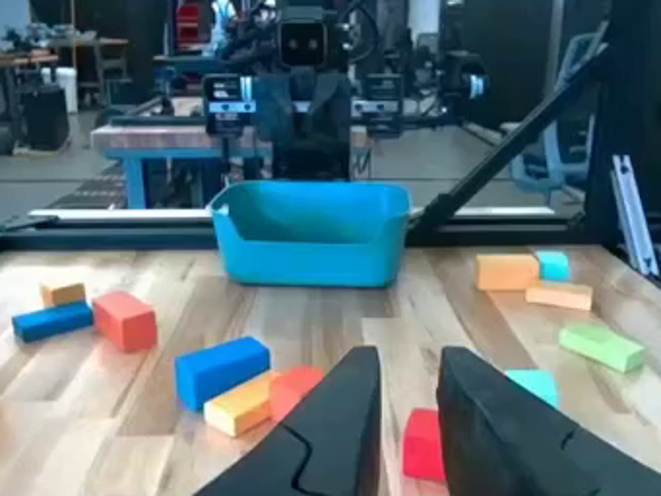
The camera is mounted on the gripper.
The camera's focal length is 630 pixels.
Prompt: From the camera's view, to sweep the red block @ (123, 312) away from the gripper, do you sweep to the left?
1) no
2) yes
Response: 2) yes

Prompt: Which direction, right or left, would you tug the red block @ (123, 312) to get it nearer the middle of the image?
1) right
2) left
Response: 1) right

